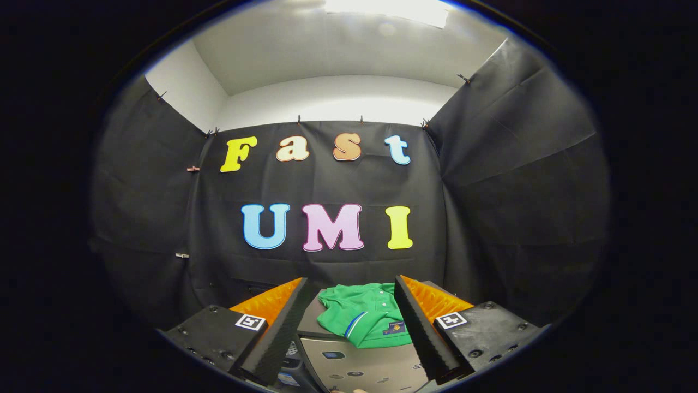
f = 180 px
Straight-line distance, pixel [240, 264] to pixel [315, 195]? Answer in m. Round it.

0.70 m.

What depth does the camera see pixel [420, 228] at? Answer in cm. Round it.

103 cm.

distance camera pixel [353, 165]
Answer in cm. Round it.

117 cm.

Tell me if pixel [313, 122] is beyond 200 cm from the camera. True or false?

False.

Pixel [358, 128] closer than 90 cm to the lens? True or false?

False.

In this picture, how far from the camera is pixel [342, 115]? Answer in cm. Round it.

140 cm.

